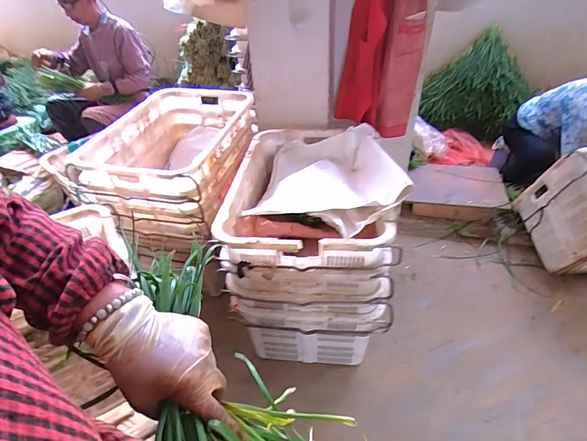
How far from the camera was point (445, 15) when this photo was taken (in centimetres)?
146.3

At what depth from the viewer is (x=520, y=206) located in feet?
5.633

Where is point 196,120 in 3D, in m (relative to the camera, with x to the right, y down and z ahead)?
(-0.439, -0.451, 1.614)

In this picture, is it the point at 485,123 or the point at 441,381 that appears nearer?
the point at 441,381

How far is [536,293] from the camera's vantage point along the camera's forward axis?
1.509 meters

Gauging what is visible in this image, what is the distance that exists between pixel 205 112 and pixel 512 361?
1554 mm

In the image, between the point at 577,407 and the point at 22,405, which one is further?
the point at 577,407

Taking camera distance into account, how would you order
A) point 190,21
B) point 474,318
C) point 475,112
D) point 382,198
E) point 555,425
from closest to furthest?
point 382,198
point 555,425
point 474,318
point 190,21
point 475,112

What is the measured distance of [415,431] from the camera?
1122 mm

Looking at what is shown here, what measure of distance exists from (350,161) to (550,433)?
1.050 metres

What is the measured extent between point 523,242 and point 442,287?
0.532 m

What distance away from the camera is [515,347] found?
1305 mm

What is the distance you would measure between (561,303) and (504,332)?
0.328 m

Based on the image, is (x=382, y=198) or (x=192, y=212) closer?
(x=382, y=198)

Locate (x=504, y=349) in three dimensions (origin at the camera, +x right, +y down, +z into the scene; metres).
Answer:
(0.764, 0.466, 1.299)

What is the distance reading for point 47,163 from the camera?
174.2 cm

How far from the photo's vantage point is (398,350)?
131.2cm

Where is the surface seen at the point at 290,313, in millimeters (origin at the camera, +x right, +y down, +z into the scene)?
(-10, 275, 1062)

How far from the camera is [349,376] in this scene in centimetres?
126.4

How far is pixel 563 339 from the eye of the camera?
1.337 m

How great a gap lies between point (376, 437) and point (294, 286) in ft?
1.874

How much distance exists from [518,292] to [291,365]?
1015mm

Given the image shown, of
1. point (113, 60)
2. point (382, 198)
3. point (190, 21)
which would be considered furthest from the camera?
point (190, 21)
